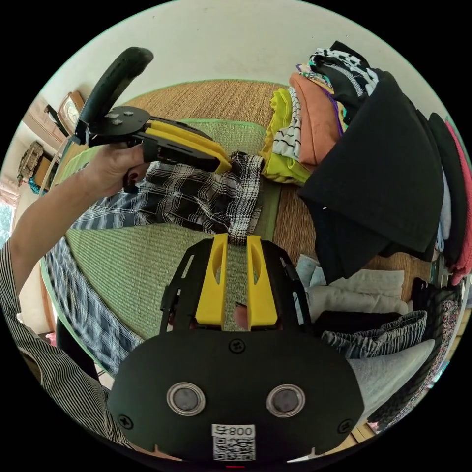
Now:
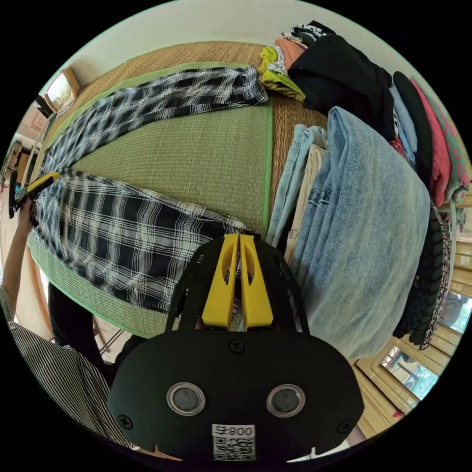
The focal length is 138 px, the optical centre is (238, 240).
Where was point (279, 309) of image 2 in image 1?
on the gripper
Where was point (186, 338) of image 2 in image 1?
on the gripper
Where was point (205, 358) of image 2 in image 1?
on the gripper
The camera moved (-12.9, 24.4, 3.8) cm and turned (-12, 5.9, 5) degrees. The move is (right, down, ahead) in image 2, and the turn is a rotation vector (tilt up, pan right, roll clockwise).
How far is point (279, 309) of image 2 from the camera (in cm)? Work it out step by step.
Match in image 1: it moves with the camera, so can't triangulate
Estimated depth ≈ 6.3 cm
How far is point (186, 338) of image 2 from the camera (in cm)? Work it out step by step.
Match in image 1: it moves with the camera, so can't triangulate
Estimated depth ≈ 4.5 cm
